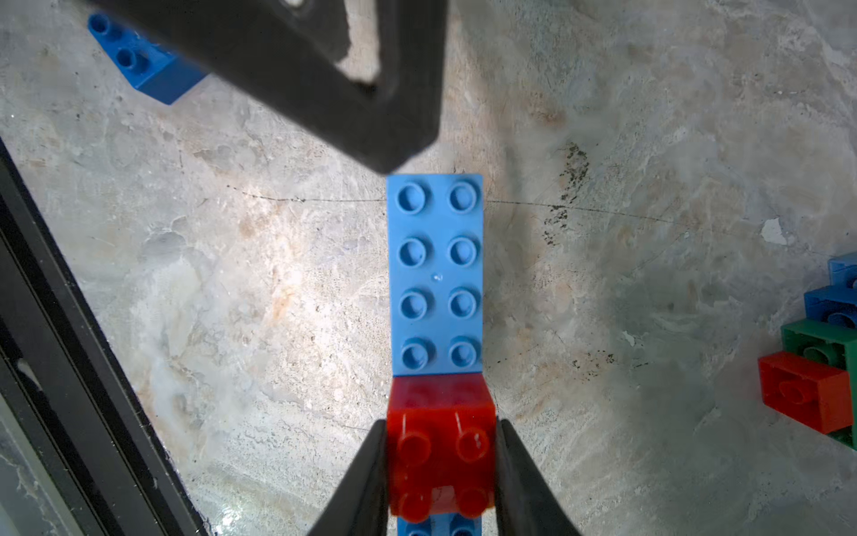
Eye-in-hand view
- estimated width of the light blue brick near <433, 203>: 30 millimetres
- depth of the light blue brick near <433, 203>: 96 millimetres
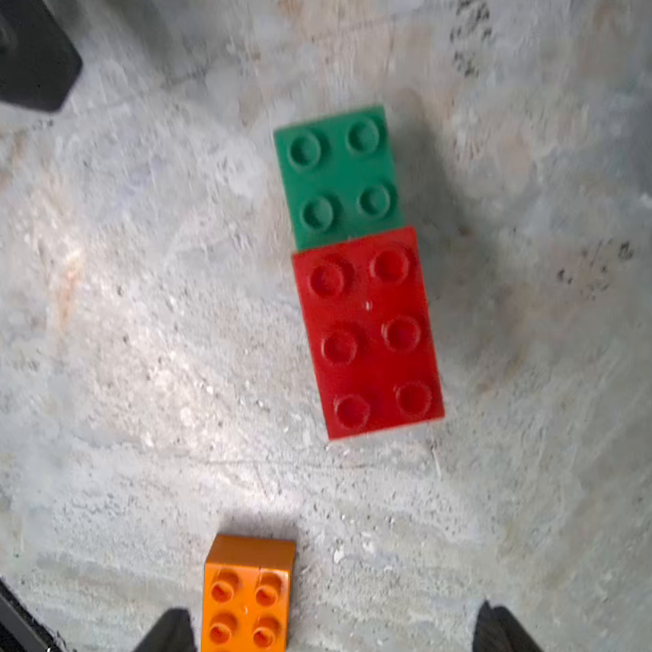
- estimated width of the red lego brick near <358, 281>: 31 millimetres
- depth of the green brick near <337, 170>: 143 millimetres
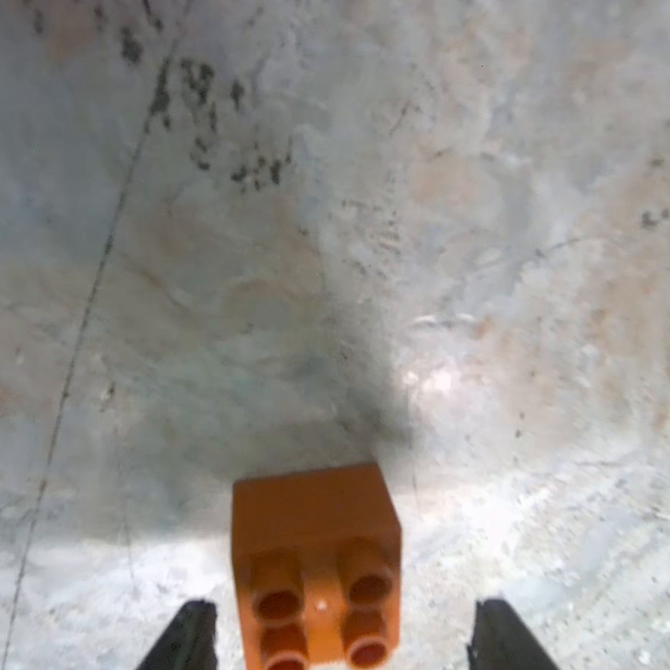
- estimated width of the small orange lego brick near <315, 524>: 30 millimetres
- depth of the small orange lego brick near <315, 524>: 96 millimetres
